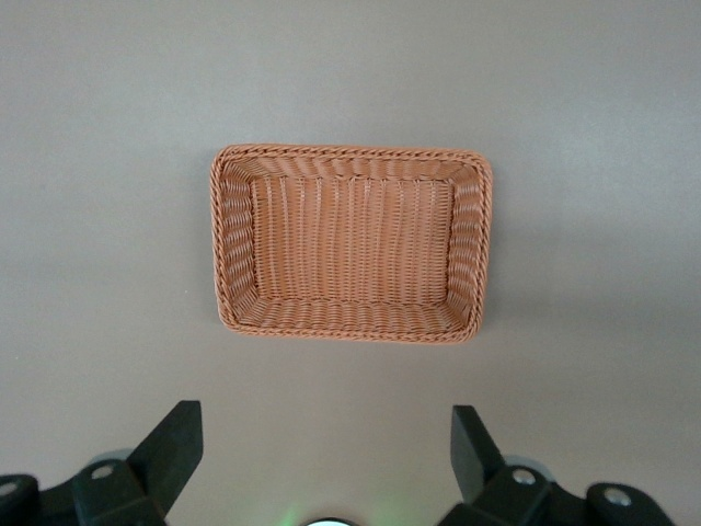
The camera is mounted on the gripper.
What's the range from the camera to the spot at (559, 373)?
0.620 m
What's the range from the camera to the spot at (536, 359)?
0.617 m
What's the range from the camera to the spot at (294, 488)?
0.678 m
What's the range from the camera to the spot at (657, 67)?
0.530 m
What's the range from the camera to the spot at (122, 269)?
0.613 m
